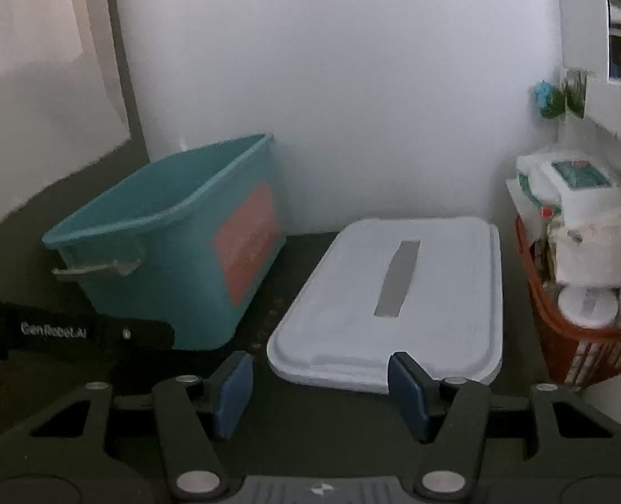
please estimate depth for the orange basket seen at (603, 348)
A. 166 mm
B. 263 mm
B
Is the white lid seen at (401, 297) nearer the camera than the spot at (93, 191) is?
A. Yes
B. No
A
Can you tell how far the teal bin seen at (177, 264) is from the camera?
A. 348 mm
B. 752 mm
A
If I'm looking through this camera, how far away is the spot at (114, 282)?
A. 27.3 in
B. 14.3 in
B
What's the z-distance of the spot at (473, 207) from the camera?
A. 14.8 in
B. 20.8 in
B
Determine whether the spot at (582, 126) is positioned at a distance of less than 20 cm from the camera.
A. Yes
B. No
B
